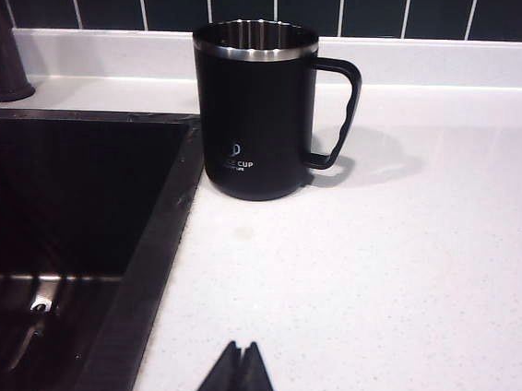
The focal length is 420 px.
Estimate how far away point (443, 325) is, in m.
0.222
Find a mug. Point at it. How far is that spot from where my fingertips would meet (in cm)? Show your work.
Where the fingertips would meet: pixel (247, 359), depth ≈ 9.6 cm
Mug: pixel (255, 110), depth ≈ 26.6 cm
Forward = object depth - fingertip depth = 26.6 - 9.6 = 17.0 cm
Right of the fingertips ≈ -1.1 cm
Down from the fingertips ≈ -9.2 cm
Total distance = √(forward² + right² + down²) = √(17.0² + (-1.1)² + (-9.2)²) = 19.4 cm
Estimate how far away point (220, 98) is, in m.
0.267
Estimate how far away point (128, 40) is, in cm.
49.7
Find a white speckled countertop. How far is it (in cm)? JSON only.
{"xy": [401, 254], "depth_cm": 26.8}
